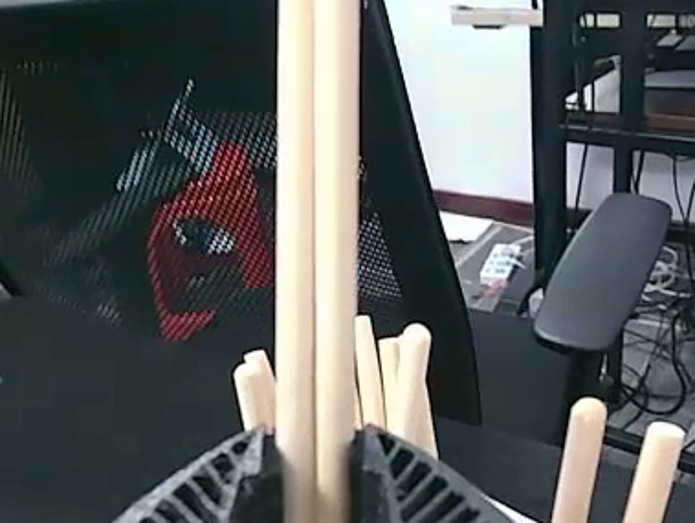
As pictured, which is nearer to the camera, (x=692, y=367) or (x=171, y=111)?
(x=171, y=111)

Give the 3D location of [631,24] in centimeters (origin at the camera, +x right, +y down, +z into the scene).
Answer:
(36.9, -30.7, 109.5)

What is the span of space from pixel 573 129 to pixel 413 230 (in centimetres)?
83.8

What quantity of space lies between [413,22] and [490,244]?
0.62 m

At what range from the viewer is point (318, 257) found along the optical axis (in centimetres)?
12.3

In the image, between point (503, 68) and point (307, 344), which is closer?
point (307, 344)

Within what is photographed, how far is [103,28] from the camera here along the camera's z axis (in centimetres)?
39.6

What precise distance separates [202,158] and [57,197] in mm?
128

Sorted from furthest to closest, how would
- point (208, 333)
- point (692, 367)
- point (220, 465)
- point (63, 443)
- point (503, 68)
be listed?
1. point (503, 68)
2. point (692, 367)
3. point (208, 333)
4. point (63, 443)
5. point (220, 465)

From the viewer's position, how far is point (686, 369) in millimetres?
1580

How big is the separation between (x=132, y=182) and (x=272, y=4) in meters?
0.17

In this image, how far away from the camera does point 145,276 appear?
1.820 ft

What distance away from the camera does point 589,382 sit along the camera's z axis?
2.145 ft

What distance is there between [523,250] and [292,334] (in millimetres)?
2065

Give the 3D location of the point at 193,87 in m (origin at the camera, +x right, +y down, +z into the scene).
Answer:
(-0.075, -0.085, 0.414)

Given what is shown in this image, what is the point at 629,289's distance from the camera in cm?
67.1

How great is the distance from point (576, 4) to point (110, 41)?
844 millimetres

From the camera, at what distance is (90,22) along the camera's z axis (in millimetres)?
395

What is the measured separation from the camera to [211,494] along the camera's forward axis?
0.361 ft

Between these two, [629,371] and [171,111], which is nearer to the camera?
[171,111]

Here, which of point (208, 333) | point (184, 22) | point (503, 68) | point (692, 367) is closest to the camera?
point (184, 22)

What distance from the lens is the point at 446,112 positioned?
7.514 feet

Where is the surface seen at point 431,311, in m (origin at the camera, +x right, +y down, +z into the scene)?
(0.050, 0.029, 0.490)
